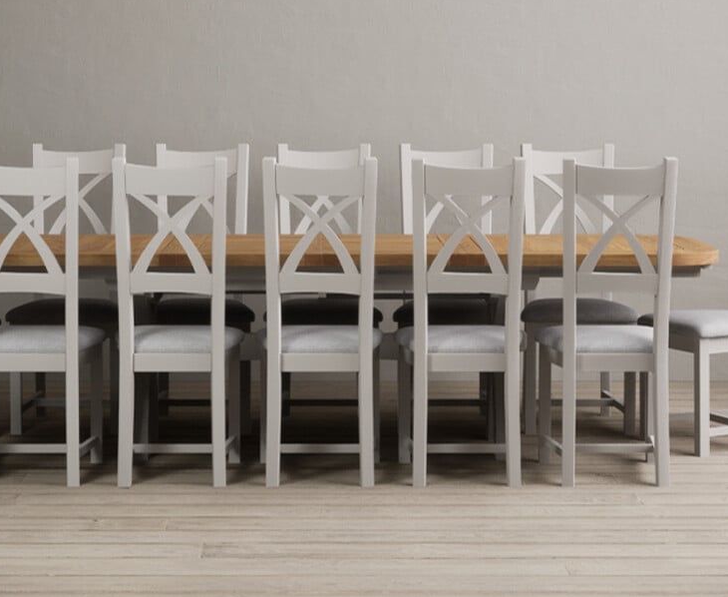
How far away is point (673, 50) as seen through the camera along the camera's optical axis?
612 cm

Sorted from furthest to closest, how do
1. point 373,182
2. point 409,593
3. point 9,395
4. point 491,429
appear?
point 9,395, point 491,429, point 373,182, point 409,593

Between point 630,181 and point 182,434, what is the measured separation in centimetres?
216

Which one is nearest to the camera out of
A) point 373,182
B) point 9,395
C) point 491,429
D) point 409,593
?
point 409,593

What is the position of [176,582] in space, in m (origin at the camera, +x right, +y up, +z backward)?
(-0.50, -0.76, -3.18)

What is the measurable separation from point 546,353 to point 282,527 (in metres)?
1.31

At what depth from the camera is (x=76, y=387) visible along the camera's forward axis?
4133 millimetres

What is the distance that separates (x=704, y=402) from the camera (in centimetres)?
456

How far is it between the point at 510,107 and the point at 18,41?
8.28 feet

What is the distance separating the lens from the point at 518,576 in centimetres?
326

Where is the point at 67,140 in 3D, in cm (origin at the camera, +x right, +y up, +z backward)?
(-152, 81, -606)

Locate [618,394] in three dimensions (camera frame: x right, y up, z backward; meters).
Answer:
(1.24, -0.47, -5.89)

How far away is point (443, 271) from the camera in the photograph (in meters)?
4.19

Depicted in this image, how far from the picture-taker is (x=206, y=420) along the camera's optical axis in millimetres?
5283

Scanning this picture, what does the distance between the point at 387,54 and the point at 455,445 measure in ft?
8.22

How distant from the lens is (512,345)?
4.11 meters

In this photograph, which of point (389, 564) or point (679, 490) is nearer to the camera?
point (389, 564)

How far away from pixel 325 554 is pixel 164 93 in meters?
3.31

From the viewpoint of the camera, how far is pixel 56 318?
4687mm

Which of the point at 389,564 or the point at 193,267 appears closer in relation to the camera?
the point at 389,564

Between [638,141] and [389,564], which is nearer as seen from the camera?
[389,564]

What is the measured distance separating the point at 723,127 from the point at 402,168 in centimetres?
174

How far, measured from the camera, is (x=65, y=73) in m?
6.03
